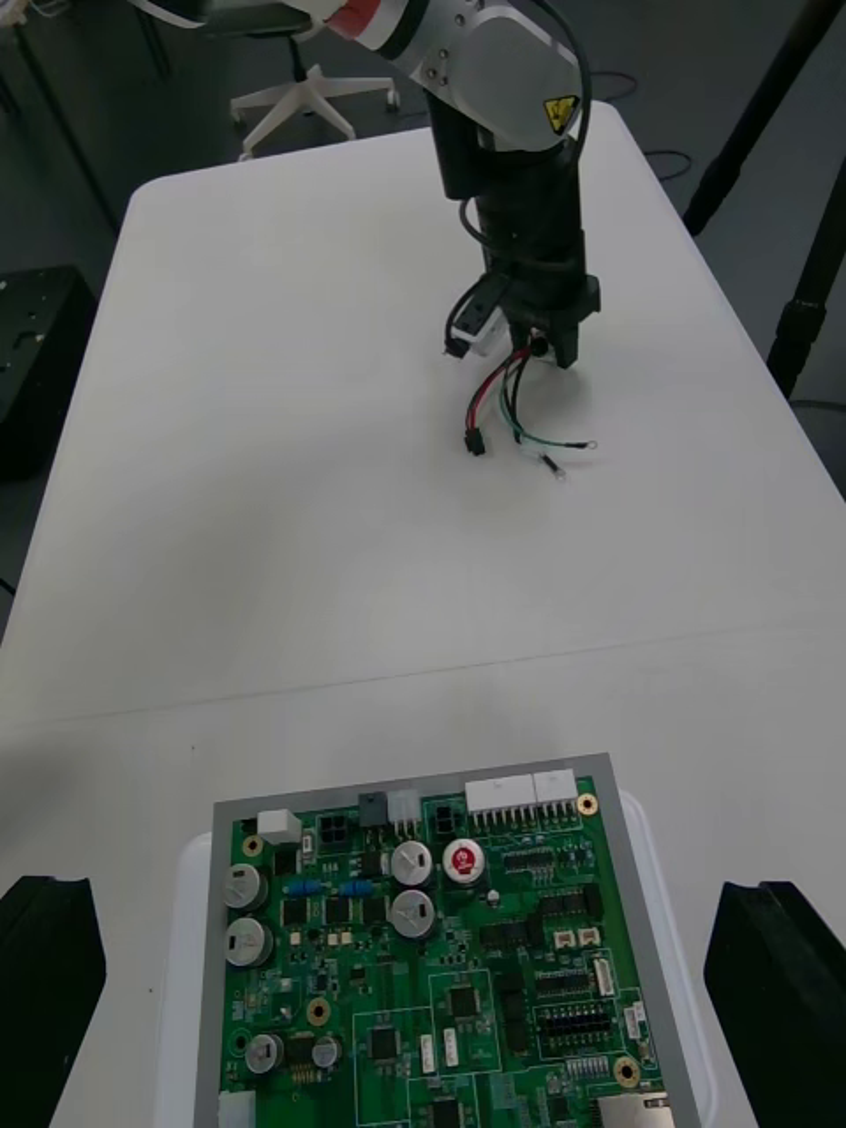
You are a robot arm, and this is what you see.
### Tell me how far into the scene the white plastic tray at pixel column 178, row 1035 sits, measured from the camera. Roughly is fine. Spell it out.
Forty centimetres.

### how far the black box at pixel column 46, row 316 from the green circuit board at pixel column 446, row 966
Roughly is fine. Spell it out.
Two hundred nineteen centimetres.

